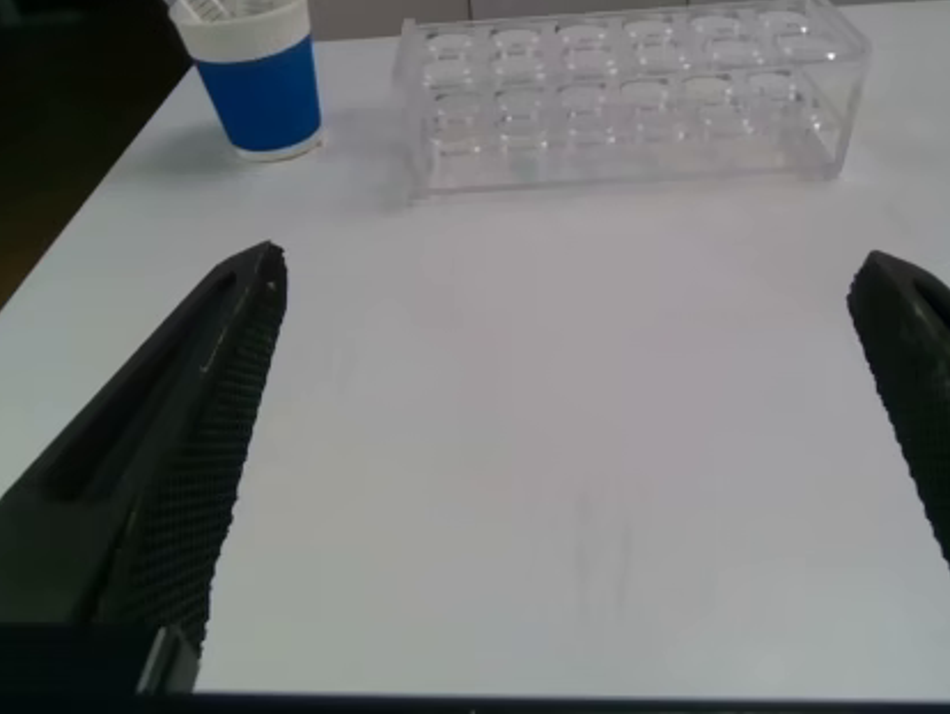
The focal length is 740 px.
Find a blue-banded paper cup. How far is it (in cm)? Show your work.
Position in the image: (248, 51)
Edge pixels: (242, 17), (278, 160)
Apparent size = sqrt((278 - 242)^2 + (160 - 17)^2) = 147 px
Actual size: about 8.8 cm
Distance = focal length * actual size / apparent size = 740 * 8.8 / 147 = 44.3 cm
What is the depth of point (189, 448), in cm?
8.3
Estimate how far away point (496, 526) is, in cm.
25.5
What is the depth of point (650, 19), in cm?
41.3
